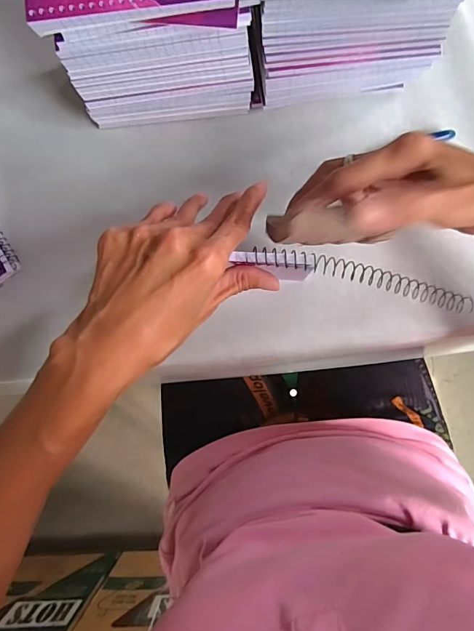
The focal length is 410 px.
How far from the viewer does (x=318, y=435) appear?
41.3 cm

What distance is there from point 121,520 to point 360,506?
3.463 ft

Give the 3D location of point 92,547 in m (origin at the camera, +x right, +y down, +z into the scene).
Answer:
(-0.389, 0.627, 1.170)

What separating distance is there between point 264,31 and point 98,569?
111.0cm

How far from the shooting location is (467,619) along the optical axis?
189 millimetres

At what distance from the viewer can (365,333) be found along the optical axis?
336 mm

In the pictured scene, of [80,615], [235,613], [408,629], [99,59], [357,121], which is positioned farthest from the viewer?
[80,615]

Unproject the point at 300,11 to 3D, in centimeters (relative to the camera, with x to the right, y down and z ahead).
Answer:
(4.3, -20.4, 26.2)

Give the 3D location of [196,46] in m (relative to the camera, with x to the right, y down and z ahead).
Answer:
(-0.028, -0.189, 0.278)

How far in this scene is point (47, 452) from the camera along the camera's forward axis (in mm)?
235

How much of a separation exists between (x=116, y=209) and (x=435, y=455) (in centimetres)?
40.3

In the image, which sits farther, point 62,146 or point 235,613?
point 62,146

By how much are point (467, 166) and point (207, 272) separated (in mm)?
162

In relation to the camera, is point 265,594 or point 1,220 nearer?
point 265,594

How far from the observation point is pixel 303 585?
24.1cm

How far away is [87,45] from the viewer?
0.896 ft

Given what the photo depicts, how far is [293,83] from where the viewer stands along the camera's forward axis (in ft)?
1.023

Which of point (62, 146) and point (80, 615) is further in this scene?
point (80, 615)

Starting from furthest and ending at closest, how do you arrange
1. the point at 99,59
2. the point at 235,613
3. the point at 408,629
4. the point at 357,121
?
1. the point at 357,121
2. the point at 99,59
3. the point at 235,613
4. the point at 408,629

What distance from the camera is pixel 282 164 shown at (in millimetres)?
349

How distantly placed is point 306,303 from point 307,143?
0.140 m

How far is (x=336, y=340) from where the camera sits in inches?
13.41

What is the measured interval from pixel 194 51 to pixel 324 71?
100mm
